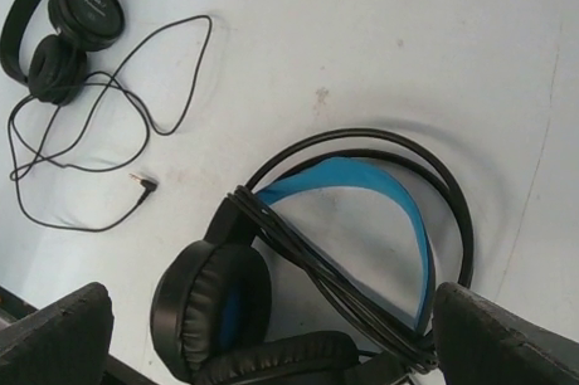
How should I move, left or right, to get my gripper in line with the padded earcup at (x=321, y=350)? right
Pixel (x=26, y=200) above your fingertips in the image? yes
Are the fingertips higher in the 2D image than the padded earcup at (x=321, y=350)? yes
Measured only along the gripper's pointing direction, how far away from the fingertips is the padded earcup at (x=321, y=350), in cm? 6.4
